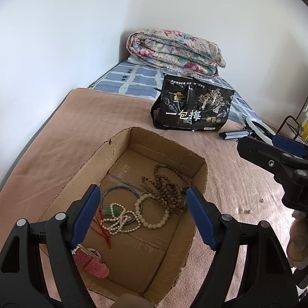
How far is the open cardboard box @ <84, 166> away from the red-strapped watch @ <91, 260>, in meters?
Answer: I'd say 0.131m.
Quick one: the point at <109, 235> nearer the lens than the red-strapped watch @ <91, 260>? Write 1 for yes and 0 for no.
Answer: 0
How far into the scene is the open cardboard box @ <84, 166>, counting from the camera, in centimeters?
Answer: Roughly 19.5cm from the viewpoint.
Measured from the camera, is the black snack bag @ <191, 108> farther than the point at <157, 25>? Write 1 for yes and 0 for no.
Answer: 0
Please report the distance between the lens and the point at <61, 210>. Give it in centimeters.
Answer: The depth is 16.2cm.
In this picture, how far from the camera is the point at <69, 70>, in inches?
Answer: Roughly 14.5in.
